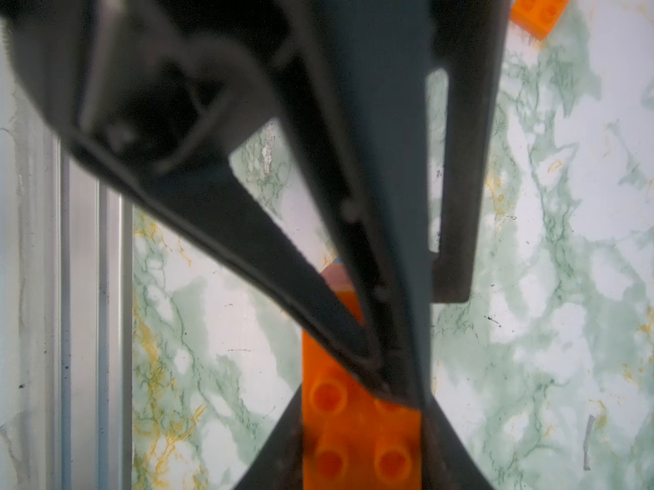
**Question:** How far is the point at <597, 410> from me, looking through this camera?
**Answer:** 194 mm

**Question:** Estimate the distance from the camera to the point at <551, 252>.
**Answer:** 191 mm

**Question:** For the point at <189, 256> and the point at <290, 452>, whose distance to the camera is larger?
**Answer:** The point at <189, 256>

**Question:** From this vantage point, how far off is the point at <120, 314>?
**Answer:** 227 mm

**Question:** depth from camera for the point at <118, 275>
**Answer:** 225 mm

**Question:** Estimate how far from the lens the point at <167, 274> is.
**Answer:** 221 mm

